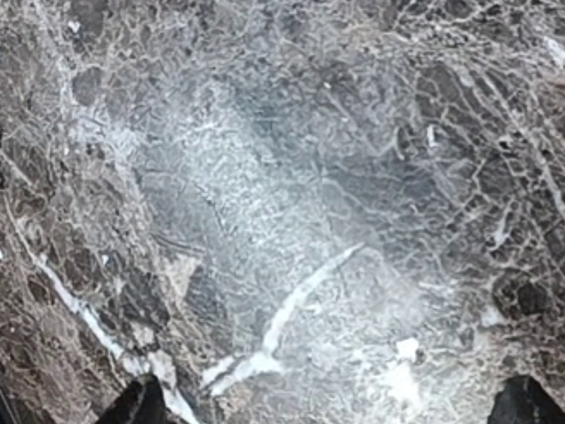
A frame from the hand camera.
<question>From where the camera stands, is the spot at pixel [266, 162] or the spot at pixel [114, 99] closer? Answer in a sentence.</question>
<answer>Depth-wise, of the spot at pixel [266, 162] and the spot at pixel [114, 99], the nearer is the spot at pixel [266, 162].</answer>
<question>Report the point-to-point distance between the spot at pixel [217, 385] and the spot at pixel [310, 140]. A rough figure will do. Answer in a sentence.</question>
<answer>In the real scene, the spot at pixel [217, 385] and the spot at pixel [310, 140] are separated by 8 cm, point to point.</answer>
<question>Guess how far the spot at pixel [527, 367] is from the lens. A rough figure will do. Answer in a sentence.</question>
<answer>The spot at pixel [527, 367] is at a depth of 14 cm.</answer>
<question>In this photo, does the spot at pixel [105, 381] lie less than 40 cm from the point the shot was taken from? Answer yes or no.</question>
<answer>Yes</answer>
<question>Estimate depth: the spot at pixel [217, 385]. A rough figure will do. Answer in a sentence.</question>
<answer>The camera is separated from the spot at pixel [217, 385] by 19 cm.</answer>
